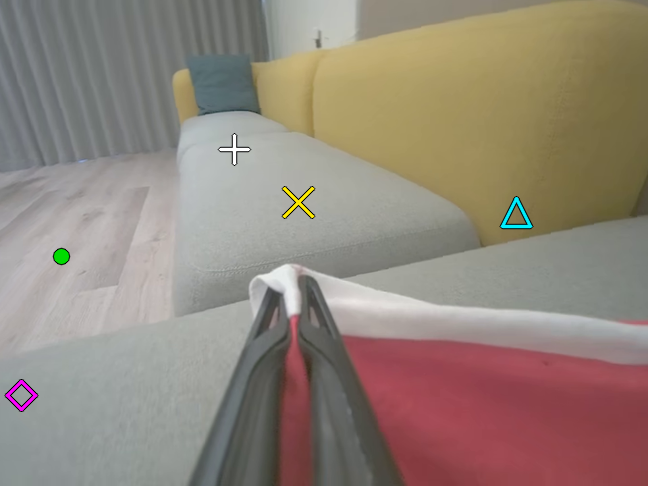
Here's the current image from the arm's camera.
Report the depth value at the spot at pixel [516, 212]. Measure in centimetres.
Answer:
62.7
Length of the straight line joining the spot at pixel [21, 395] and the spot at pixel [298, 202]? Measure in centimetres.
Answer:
49.3
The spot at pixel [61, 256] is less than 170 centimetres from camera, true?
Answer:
Yes.
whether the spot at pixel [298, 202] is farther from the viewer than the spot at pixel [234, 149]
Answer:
No.
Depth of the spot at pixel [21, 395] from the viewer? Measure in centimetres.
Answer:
24.6
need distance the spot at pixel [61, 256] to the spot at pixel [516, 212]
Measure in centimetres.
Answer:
154.5
